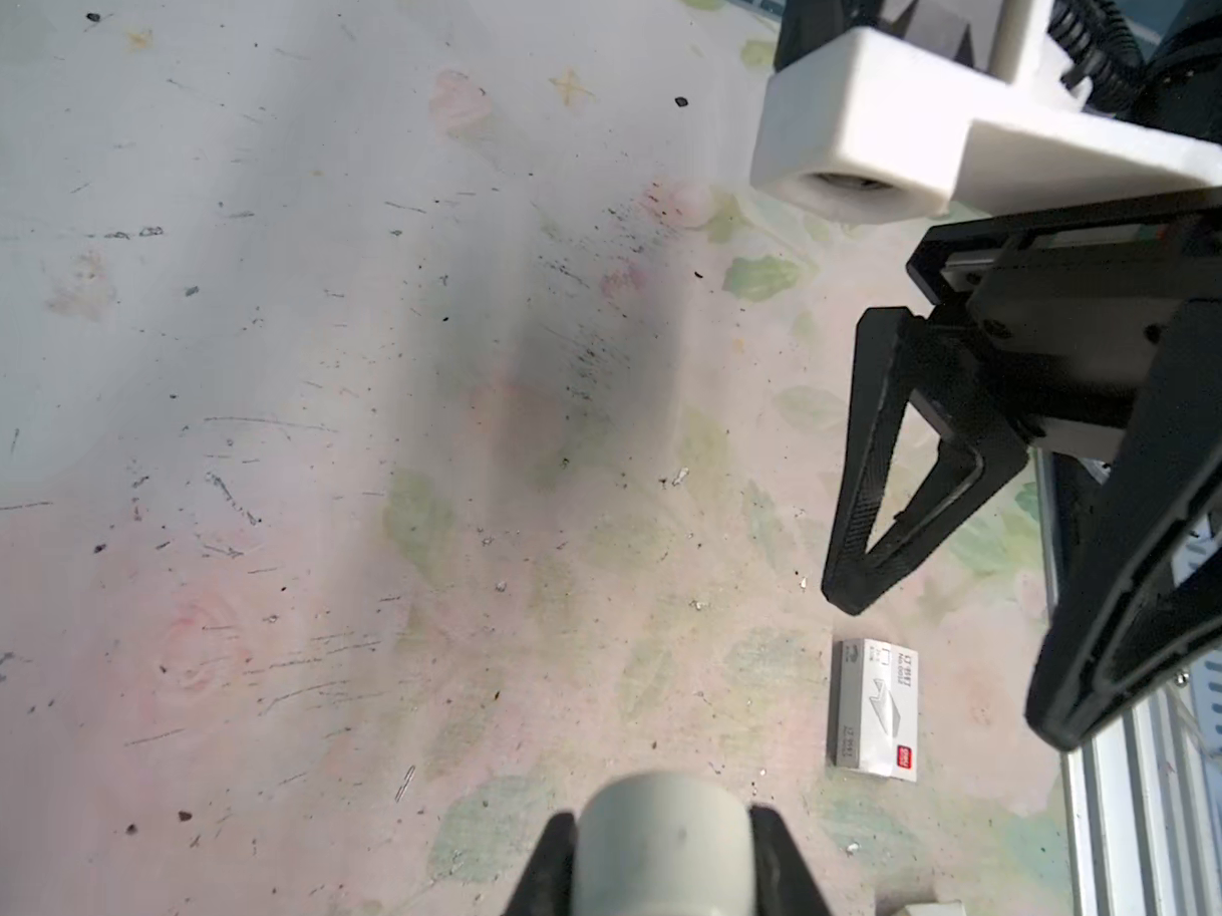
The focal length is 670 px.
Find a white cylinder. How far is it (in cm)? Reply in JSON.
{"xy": [660, 876], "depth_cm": 7.2}
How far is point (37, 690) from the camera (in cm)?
23.6
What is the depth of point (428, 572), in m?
0.286
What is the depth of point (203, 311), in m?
0.293
